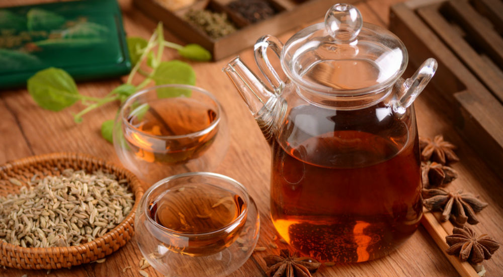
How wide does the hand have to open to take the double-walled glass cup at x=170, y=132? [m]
0.070 m

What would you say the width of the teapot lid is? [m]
0.062 m

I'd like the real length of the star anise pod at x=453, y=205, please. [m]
0.033 m

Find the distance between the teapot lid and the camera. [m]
0.418 m

